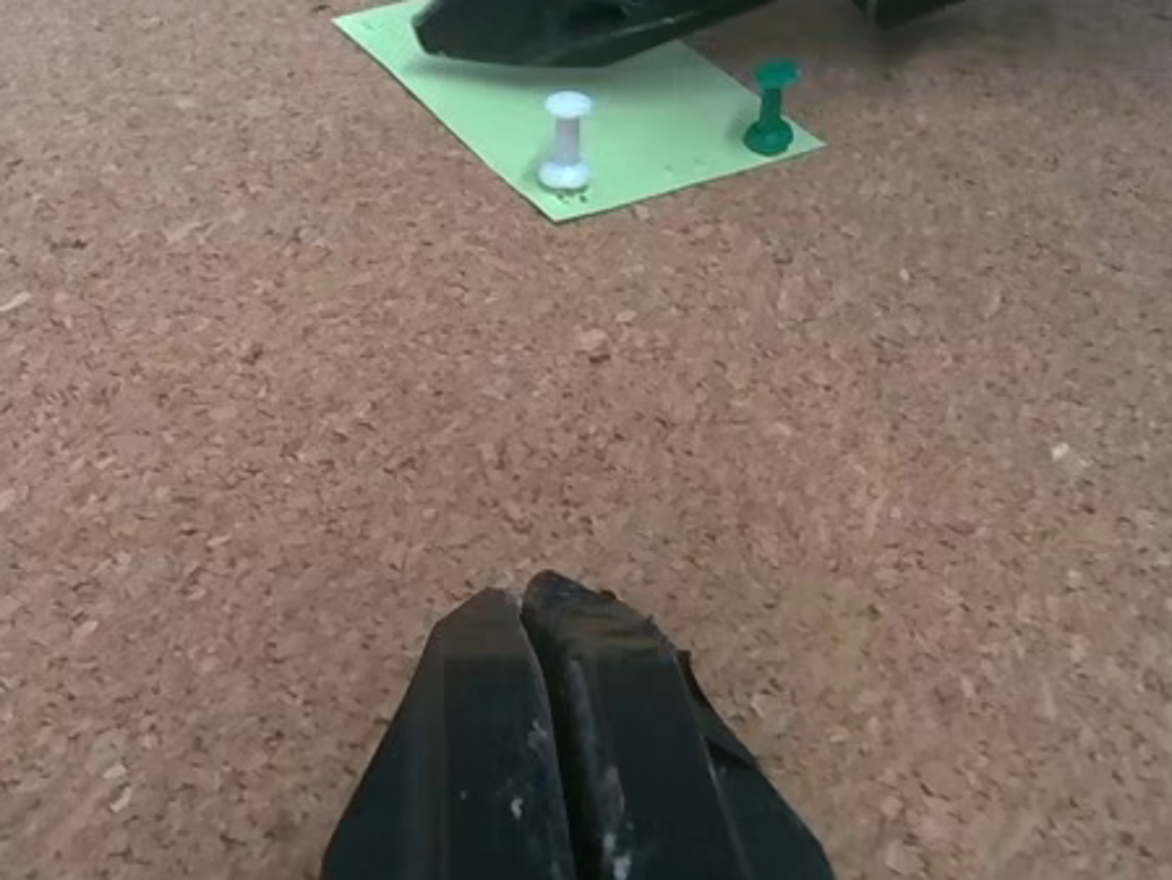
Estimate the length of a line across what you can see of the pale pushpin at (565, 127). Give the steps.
Real span ≈ 1.4 cm
Edges: (565, 92), (565, 191)
Span in the image = 191 − 92 = 99 px
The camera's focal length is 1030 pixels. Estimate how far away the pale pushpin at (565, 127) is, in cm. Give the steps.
Distance from the camera = focal length × real span ÷ span in the image = 1030 × 1.4 ÷ 99 = 14.6 cm
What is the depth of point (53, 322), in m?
0.136
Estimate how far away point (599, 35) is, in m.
0.170
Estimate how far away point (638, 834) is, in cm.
6.2
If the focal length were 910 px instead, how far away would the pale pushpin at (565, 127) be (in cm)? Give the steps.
Distance from the camera = focal length × real span ÷ span in the image = 910 × 1.4 ÷ 99 = 12.9 cm
